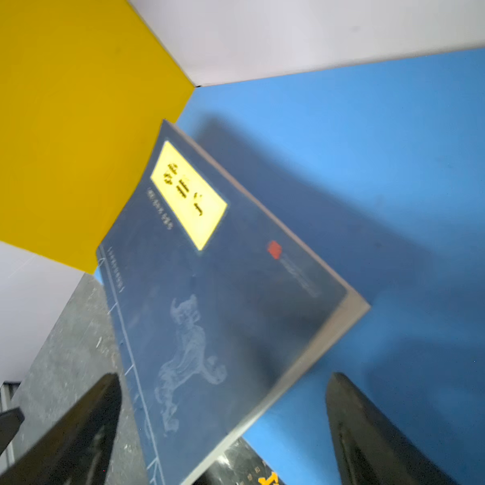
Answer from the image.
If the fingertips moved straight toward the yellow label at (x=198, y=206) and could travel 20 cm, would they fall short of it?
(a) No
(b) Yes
(a) No
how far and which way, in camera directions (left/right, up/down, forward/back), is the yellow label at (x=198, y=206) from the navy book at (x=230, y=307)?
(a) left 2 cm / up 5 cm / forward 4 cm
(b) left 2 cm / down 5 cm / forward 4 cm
(a) left 2 cm / up 5 cm / forward 4 cm
